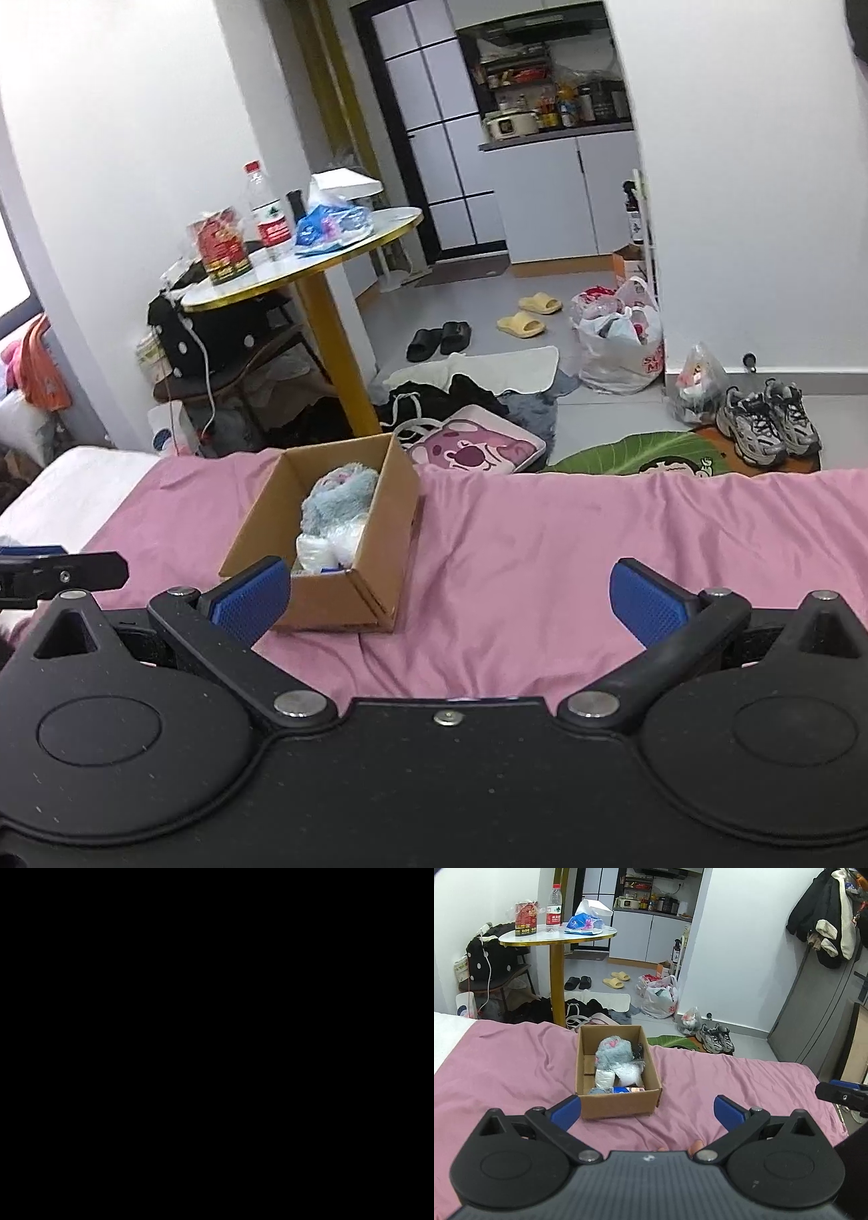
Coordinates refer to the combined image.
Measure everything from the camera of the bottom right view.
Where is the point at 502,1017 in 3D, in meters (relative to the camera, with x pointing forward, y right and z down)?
(0.997, -0.891, -0.199)

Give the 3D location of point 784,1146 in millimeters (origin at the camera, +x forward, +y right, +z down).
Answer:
(55, 50, 35)

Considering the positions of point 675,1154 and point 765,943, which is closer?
point 675,1154

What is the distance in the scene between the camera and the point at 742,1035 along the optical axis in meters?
1.59

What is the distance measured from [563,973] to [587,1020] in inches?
14.75

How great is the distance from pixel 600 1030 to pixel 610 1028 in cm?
2.4

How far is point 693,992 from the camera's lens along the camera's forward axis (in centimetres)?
140.9

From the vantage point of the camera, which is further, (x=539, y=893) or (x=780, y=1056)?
(x=780, y=1056)

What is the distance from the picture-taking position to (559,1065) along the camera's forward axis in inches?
18.37

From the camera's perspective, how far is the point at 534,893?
0.88 metres

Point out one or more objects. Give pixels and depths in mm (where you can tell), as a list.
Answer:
- pink bedsheet [501,1068]: 415 mm
- round table [596,937]: 639 mm
- clear crinkled bag [630,1073]
- dark wardrobe [814,1009]: 1049 mm
- grey-blue plush toy [612,1053]: 434 mm
- cardboard box [620,1103]: 350 mm

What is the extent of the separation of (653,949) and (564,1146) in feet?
8.35

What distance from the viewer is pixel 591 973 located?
206.9 cm

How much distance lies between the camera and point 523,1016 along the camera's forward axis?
107.0cm

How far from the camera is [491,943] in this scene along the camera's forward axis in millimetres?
732

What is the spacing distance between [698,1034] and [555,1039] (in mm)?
1065

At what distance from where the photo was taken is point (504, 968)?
916mm

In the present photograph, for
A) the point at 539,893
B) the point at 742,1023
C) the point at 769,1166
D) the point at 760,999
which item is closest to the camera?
the point at 769,1166
